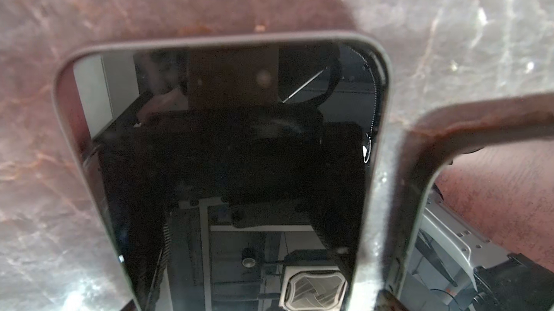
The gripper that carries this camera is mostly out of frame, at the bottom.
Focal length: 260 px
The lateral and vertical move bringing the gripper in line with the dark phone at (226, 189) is 1 cm left and 5 cm up.
